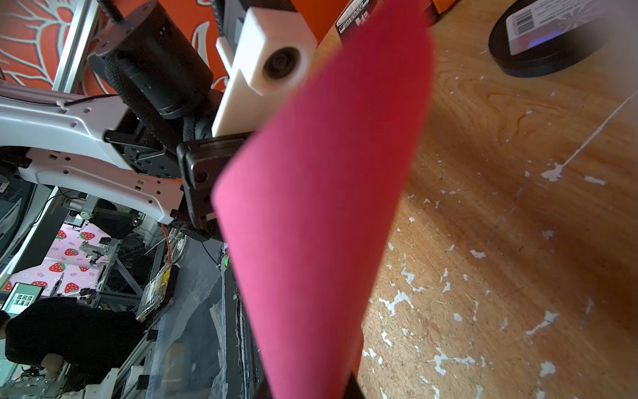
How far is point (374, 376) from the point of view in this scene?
0.227 metres

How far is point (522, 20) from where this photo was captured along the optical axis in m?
0.227

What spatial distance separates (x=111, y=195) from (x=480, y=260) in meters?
0.455

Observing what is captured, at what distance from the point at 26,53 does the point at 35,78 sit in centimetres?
4.7

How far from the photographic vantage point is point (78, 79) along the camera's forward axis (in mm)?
502

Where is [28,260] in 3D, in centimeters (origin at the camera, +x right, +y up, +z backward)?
(-91.6, -18.0, -70.2)

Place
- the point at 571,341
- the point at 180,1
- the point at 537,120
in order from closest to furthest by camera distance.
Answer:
the point at 571,341 → the point at 537,120 → the point at 180,1

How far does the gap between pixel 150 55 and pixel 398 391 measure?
313 millimetres

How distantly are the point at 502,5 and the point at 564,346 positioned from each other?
1.022 feet

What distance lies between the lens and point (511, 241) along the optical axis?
7.61 inches

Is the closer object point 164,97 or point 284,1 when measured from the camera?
point 284,1

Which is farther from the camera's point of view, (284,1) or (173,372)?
(173,372)

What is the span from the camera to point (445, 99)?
28.2cm

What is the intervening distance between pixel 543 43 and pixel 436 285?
20.9cm

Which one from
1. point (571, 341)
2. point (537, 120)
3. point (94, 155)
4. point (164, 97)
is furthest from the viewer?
point (94, 155)

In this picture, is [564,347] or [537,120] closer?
[564,347]

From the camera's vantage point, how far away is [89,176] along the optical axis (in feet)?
1.024

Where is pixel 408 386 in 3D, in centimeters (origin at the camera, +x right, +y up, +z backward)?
(7.3, -14.4, -20.6)

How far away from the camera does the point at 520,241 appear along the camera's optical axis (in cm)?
19.0

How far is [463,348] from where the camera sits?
0.623 ft

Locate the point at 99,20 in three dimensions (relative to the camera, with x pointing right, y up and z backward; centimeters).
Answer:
(-46.9, 35.7, -47.2)

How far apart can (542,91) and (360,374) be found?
0.267 metres

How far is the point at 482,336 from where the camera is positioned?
0.607ft
